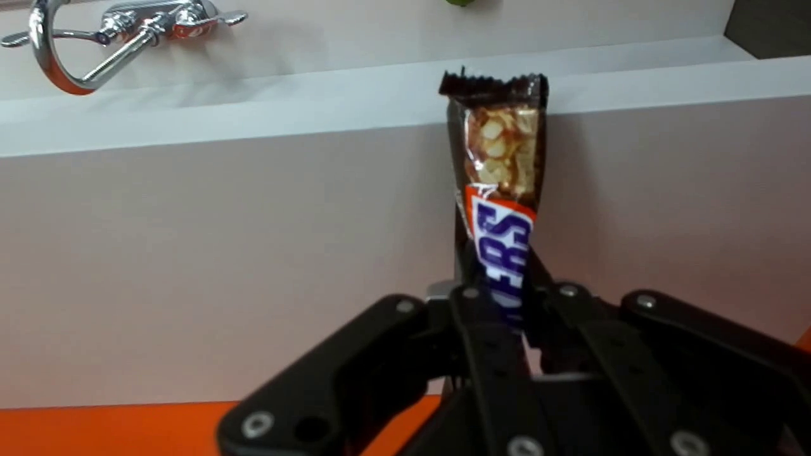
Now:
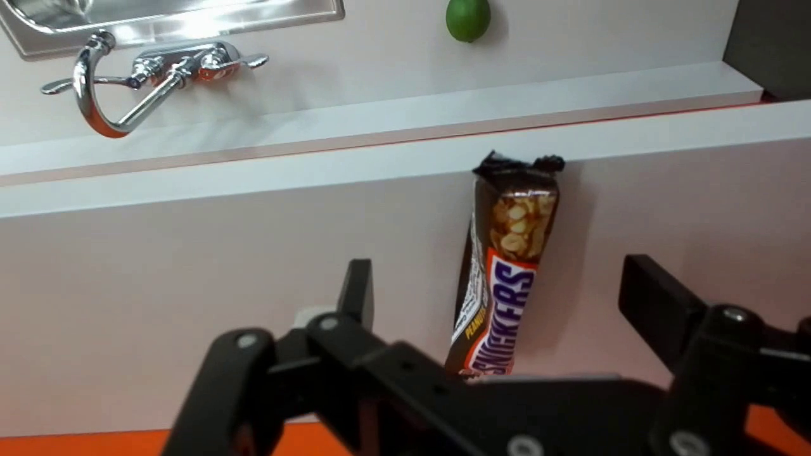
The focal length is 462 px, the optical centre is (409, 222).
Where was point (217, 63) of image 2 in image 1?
[192, 20]
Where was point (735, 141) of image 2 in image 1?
[755, 95]
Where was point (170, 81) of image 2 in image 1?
[142, 37]
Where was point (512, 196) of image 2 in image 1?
moved
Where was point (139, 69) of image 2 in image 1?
[109, 24]
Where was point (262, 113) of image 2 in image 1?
[242, 76]
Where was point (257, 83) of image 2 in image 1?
[237, 44]
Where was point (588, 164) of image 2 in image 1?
[586, 118]
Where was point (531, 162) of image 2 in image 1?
moved
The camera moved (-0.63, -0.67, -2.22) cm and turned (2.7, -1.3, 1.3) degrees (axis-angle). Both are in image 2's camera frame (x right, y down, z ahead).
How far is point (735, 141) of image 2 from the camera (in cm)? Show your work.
In image 1: (755, 95)
Lens distortion: small
Without the rotation = (755, 95) rotated by (-2.7, 1.3, -1.3) degrees = (764, 108)
Parallax in y = 108 - 141 = -33 px
Pixels from centre = 108 - 222 = -114 px
Depth = (focal length * move down - pixels from centre * move ahead) / parallax = (462 * (-0.67) - (-114) * (-2.22)) / (-33) = (-309.54 - 253.08) / (-33) = -562.62 / (-33) = 17.0 cm
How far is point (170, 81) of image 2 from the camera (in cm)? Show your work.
In image 1: (142, 37)
Lens distortion: small
Without the rotation = (142, 37) rotated by (-2.7, 1.3, -1.3) degrees = (156, 70)
Parallax in x = 156 - 170 = -14 px
Pixels from centre = 156 - 409 = -253 px
Depth = (focal length * move right - pixels from centre * move ahead) / parallax = (462 * (-0.63) - (-253) * (-2.22)) / (-14) = (-291.06 - 561.66) / (-14) = -852.72 / (-14) = 60.9 cm
